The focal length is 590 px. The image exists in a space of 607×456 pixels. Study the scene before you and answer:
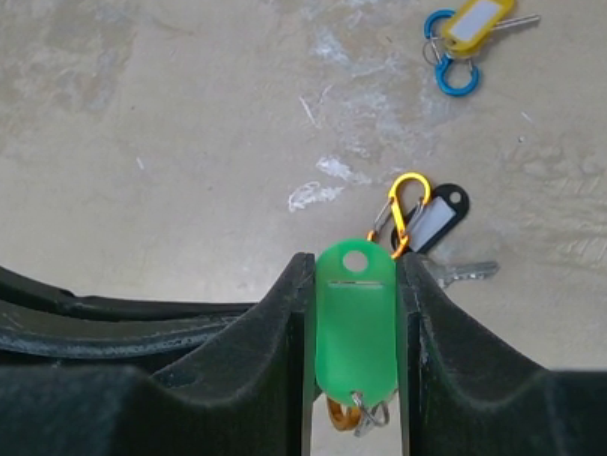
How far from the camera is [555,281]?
11.19 inches

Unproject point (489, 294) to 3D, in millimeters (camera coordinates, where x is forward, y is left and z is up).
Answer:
(295, -95, -34)

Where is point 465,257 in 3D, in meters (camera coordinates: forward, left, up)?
(0.302, -0.085, -0.015)

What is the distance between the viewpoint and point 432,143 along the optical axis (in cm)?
31.5

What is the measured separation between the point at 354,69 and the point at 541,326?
0.17 meters

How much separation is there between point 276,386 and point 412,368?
38 millimetres

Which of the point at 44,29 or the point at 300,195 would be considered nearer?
the point at 300,195

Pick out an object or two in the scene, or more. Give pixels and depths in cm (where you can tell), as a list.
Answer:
- green plastic key tag (352, 323): 15.3 cm
- small silver ring (367, 413)

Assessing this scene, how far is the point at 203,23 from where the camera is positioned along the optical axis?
1.238 ft

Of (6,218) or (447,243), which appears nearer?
(447,243)

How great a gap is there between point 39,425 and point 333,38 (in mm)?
334

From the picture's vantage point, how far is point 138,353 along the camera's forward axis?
144 mm

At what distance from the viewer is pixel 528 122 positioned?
0.977ft

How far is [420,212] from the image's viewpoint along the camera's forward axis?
309 mm

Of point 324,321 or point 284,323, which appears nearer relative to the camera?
point 284,323

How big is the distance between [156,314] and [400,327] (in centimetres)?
6.9

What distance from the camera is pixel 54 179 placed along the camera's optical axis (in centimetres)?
40.3

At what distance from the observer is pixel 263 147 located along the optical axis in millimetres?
351
